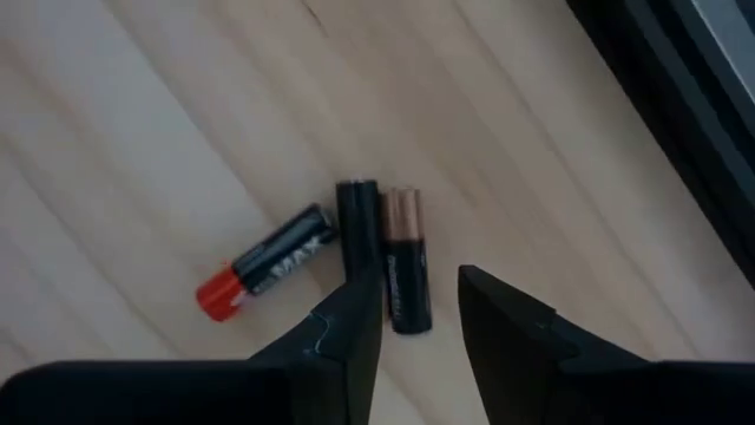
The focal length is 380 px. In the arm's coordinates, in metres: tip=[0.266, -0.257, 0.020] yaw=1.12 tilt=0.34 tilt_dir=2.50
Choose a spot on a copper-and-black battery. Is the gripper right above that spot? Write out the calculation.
Copper-and-black battery: pixel (405, 259)
Where the gripper would land: (409, 270)
Gap right in the picture ≈ -0.002 m
Gap up in the picture ≈ 0.005 m
Picture right, in the arm's axes = (cos(yaw), sin(yaw)) = (cos(1.12), sin(1.12)) = (0.436, 0.900)
Picture up, in the arm's axes = (-sin(yaw), cos(yaw)) = (-0.900, 0.436)
Move = gap right × picture right + gap up × picture up = -0.002 × (0.436, 0.900) + 0.005 × (-0.900, 0.436) = (-0.005, 0.000) m
Goal = tip + move = (0.266, -0.257) + (-0.005, 0.000) = (0.261, -0.257) m
Distance to move = √((-0.005)² + 0.000²) = 0.005 m
Lined up (within 0.02 m)? 0.005 < 0.02, so yes
